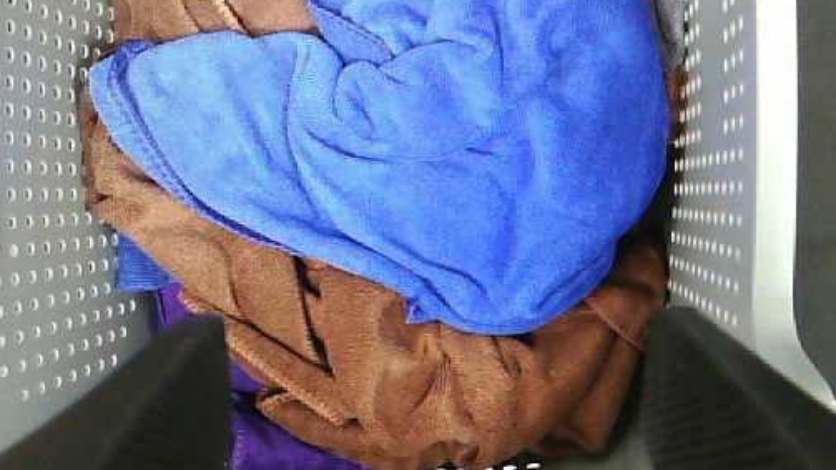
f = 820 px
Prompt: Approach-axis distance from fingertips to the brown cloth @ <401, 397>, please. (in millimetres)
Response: 170

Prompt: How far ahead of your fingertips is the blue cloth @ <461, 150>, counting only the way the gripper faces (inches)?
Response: 8.5

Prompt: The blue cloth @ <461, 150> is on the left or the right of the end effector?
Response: right

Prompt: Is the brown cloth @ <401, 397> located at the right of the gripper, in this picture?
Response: no

